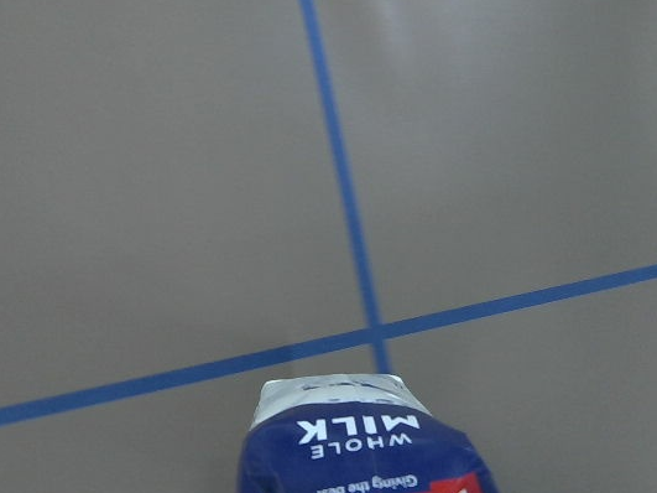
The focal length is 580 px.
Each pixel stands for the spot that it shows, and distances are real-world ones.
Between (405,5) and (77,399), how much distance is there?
1.181 feet

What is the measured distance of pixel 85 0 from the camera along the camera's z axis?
399 millimetres

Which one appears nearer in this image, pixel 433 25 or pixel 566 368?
pixel 566 368

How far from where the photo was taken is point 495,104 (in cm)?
43.7

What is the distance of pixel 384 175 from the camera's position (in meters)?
0.41

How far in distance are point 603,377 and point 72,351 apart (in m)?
0.35

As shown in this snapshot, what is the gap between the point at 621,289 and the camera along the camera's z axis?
42.1cm

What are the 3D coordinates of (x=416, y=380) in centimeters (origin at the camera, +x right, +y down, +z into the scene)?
(5.8, 8.8, 37.9)

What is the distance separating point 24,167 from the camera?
36.6cm

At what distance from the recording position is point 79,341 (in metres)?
0.35

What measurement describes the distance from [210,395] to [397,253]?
154mm

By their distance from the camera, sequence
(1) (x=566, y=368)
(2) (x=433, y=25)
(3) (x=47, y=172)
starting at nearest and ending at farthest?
(3) (x=47, y=172)
(1) (x=566, y=368)
(2) (x=433, y=25)

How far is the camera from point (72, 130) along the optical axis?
14.83 inches

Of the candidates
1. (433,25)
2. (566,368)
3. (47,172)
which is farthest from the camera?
(433,25)

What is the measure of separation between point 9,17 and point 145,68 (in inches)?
3.73

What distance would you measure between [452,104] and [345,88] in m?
0.08

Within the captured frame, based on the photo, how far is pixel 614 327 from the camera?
412 mm

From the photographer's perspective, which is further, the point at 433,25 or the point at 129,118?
the point at 433,25

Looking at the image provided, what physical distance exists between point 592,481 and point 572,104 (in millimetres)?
277

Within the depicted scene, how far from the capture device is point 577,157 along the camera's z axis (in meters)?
0.44

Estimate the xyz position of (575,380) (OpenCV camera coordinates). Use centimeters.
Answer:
(17.2, 9.3, 39.8)

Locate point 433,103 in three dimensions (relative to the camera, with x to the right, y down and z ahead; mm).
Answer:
(78, -106, 428)
